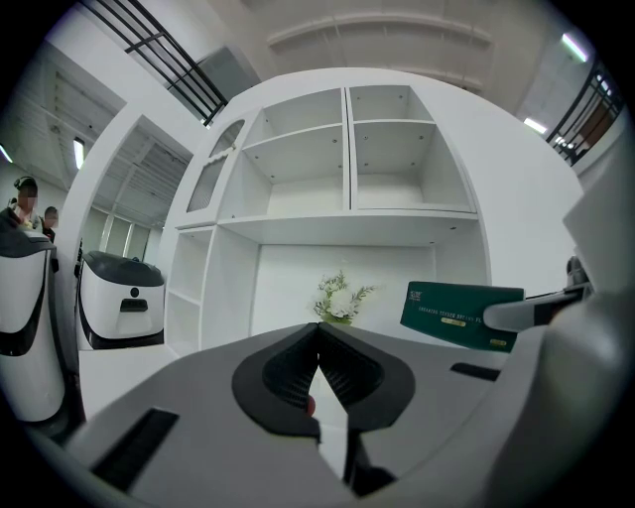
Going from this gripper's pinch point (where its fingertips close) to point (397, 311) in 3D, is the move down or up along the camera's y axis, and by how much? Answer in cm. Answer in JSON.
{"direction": "down", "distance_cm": 13.8}

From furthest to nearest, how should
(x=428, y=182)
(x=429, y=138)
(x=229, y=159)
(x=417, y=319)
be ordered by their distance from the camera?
(x=229, y=159), (x=428, y=182), (x=429, y=138), (x=417, y=319)

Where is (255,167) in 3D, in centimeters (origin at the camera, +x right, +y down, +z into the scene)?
(-25.6, -36.6, 56.5)

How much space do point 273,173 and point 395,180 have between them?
0.524m

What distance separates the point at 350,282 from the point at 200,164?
859 mm

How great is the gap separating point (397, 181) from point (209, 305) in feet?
2.640

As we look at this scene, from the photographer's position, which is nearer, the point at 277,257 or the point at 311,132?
the point at 311,132

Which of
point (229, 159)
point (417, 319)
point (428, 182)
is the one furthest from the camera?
point (229, 159)

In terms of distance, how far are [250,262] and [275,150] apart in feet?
1.481

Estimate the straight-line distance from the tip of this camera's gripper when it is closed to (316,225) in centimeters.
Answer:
29.5

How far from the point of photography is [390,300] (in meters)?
0.452

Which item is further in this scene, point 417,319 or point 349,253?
point 349,253

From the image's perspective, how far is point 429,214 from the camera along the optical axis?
254mm

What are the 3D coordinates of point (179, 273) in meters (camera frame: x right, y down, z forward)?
(-0.571, 0.087, 0.498)

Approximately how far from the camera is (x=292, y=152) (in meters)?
0.494

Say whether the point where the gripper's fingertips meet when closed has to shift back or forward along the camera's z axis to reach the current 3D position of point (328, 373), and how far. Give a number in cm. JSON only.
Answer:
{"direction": "back", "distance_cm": 1.9}

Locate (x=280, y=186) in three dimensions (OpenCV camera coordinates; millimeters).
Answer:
(-171, -325, 685)

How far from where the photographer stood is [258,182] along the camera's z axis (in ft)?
1.950

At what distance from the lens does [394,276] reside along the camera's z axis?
18.32 inches

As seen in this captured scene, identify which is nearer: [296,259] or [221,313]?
[221,313]

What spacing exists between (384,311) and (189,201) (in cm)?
86.4

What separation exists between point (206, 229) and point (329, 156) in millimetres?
506

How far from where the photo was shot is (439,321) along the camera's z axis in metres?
0.148

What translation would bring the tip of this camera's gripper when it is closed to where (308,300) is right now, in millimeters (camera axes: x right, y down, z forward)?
(-35, 121, 424)

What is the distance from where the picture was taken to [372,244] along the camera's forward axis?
49.0cm

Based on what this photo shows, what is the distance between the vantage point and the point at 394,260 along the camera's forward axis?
47.7 centimetres

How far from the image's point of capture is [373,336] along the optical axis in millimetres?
82
